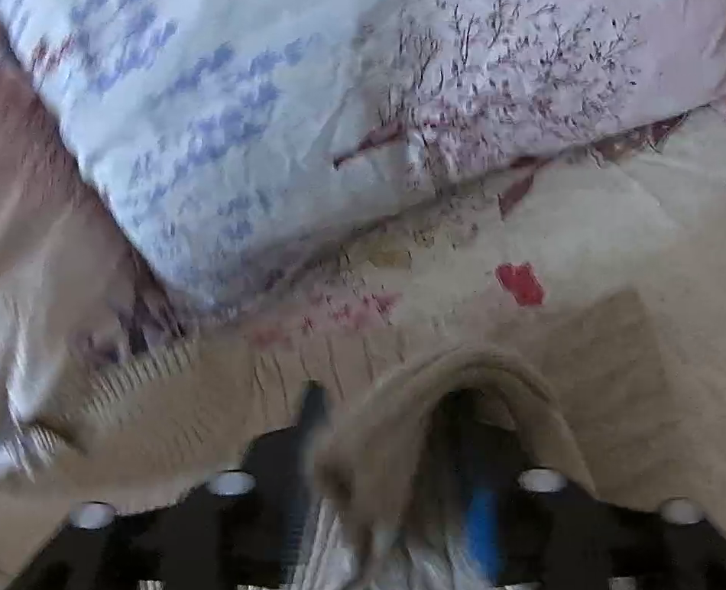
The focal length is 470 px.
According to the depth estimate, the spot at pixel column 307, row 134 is 19.7cm from the camera.
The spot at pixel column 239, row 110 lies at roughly 18.7cm from the camera.
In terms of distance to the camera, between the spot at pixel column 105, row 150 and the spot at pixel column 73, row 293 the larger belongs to the spot at pixel column 73, row 293.
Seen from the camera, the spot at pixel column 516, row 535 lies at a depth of 7.0cm.
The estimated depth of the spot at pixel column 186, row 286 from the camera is 26.8cm.
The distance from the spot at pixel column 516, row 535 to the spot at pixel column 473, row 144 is 17.9cm.
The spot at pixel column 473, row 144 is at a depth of 20.7cm.
